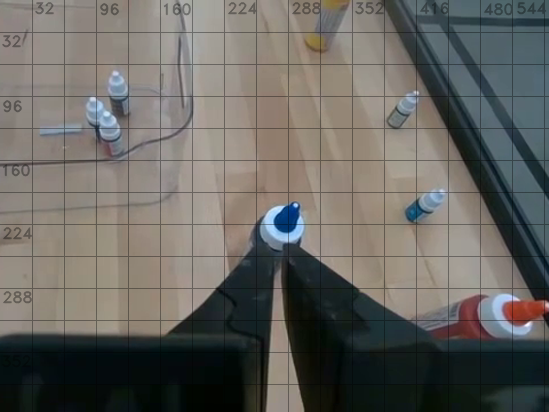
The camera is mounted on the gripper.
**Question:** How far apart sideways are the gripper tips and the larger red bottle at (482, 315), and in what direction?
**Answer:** 15.2 cm to the right

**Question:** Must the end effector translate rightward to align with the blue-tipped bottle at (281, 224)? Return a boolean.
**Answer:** true

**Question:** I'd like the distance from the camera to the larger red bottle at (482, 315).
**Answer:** 24.9 cm

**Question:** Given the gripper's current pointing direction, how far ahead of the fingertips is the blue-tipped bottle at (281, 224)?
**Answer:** 12.3 cm

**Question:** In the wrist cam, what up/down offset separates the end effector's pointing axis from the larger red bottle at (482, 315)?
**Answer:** 10.0 cm down

